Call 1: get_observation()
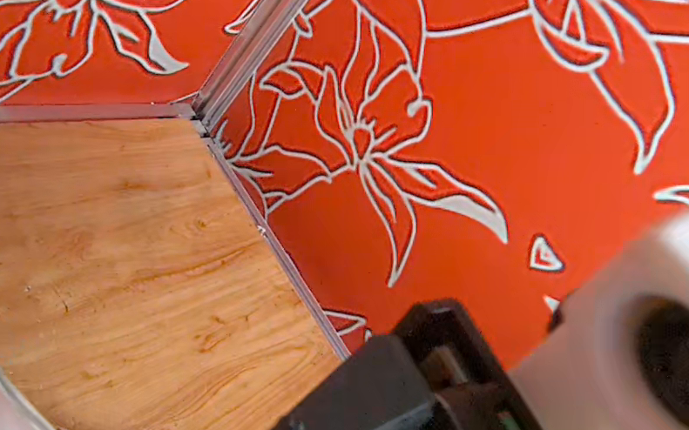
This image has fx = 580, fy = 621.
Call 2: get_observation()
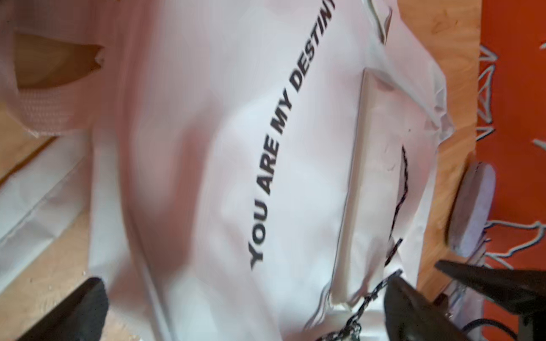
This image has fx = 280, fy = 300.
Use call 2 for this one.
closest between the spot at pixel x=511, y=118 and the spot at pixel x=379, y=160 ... spot at pixel x=379, y=160
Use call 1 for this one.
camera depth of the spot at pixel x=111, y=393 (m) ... 0.50
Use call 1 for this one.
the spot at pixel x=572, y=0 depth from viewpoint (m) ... 0.62
